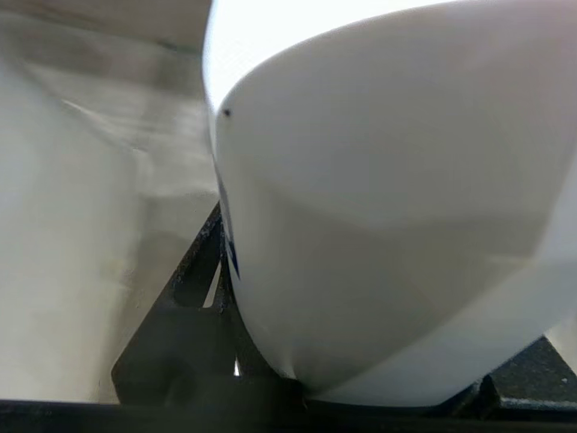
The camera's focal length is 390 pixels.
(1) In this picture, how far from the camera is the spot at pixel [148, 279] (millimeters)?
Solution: Approximately 361 millimeters.
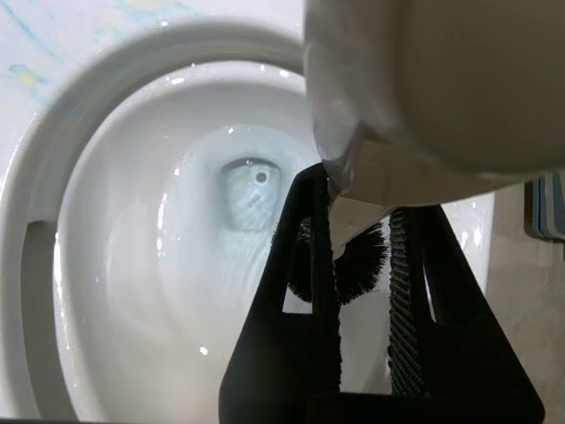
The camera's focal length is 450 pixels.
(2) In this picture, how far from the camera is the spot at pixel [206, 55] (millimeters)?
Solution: Approximately 354 millimeters.
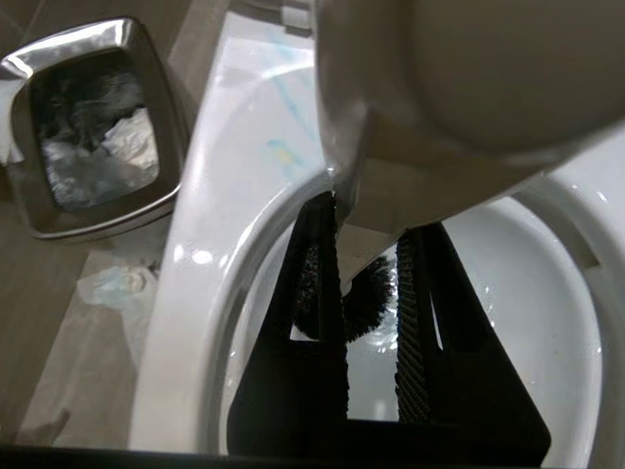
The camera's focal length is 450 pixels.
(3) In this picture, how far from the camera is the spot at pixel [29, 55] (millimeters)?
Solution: Approximately 469 millimeters.
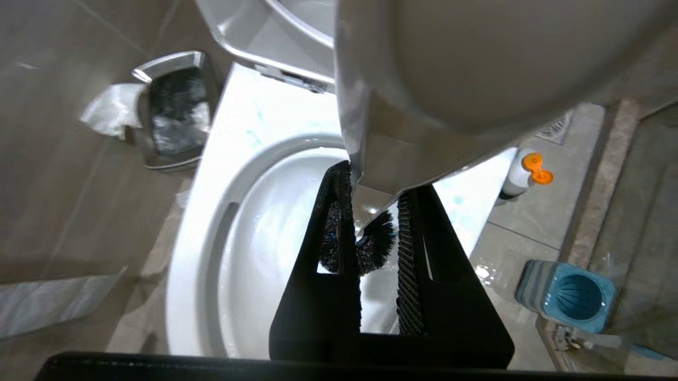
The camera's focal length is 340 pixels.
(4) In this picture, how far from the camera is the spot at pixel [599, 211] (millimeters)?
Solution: Approximately 720 millimeters.
